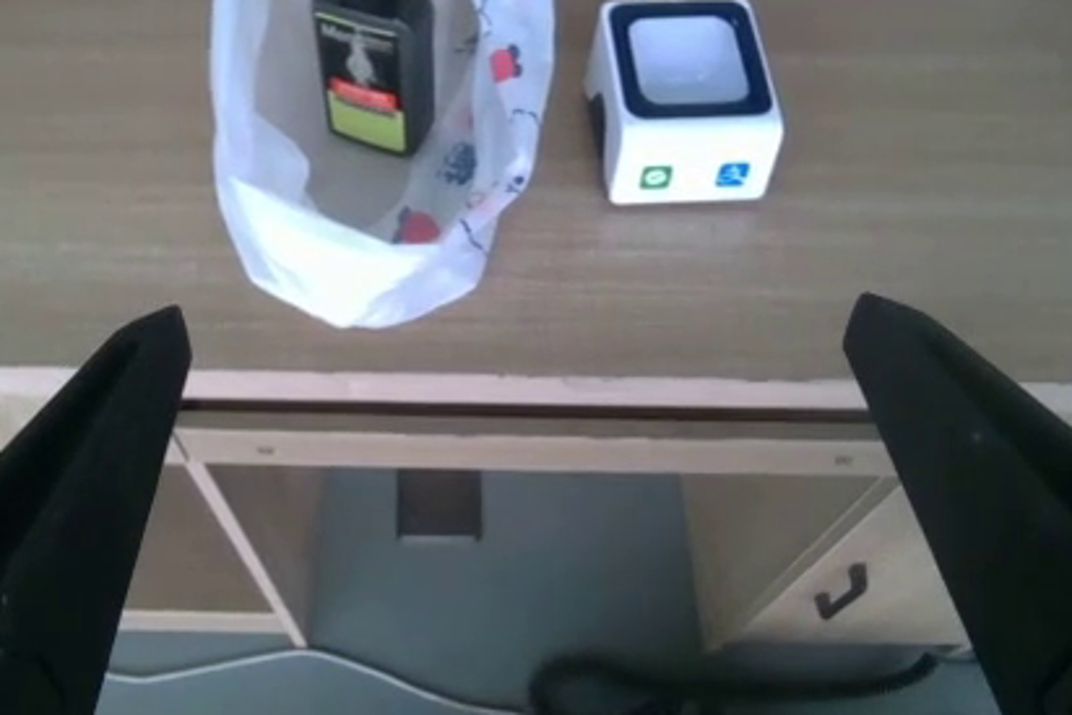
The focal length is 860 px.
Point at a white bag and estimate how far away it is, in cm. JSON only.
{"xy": [373, 248], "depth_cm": 37.7}
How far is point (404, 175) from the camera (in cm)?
51.3
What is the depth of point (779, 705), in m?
1.03
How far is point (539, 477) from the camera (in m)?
1.18
